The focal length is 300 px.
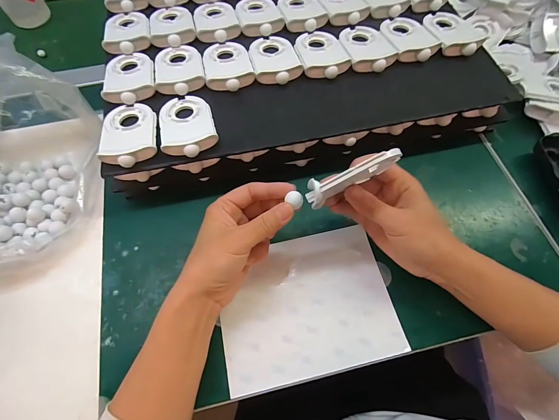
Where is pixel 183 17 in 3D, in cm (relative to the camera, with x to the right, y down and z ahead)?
(-13.4, -26.8, 42.0)

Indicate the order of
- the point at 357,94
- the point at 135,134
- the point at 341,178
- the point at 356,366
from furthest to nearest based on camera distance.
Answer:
the point at 357,94 → the point at 135,134 → the point at 356,366 → the point at 341,178

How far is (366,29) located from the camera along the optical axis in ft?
1.339

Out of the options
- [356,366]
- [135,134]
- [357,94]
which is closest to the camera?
[356,366]

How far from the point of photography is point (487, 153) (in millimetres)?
401

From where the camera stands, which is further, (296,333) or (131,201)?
(131,201)

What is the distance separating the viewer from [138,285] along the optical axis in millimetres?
325

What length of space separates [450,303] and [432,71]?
0.929 ft

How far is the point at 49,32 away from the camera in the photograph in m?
0.555

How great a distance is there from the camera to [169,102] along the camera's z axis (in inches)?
14.00

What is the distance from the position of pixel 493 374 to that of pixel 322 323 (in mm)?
839

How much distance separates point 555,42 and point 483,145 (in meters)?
0.240

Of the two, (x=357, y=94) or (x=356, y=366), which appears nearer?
(x=356, y=366)

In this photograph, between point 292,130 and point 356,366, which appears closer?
point 356,366

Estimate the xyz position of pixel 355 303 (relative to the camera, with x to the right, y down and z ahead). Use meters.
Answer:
(0.078, 0.096, 0.312)

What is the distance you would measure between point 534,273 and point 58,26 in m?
0.835

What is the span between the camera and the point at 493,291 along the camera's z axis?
25.7 cm

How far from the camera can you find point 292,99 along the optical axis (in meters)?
0.363

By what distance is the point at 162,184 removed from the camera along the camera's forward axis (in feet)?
1.195

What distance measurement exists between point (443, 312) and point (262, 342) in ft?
0.607

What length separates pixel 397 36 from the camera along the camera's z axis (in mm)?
397

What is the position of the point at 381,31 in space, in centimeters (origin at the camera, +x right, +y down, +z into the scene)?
(13.7, -23.9, 40.5)

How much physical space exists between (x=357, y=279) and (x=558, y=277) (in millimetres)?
217
